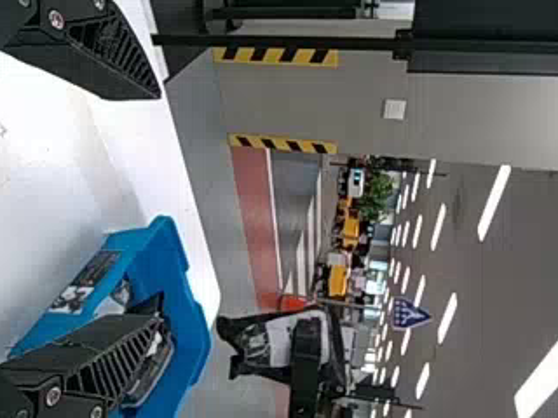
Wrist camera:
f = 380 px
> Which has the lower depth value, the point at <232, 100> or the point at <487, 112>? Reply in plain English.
That would be the point at <487, 112>.
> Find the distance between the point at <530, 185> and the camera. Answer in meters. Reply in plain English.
3.61 metres or so.
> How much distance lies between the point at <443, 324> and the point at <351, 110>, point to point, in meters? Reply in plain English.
Roughly 4.45 metres.
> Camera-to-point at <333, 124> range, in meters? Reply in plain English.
Maybe 2.52 metres.
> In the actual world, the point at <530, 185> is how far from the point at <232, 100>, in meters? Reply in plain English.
Close to 3.04 metres.
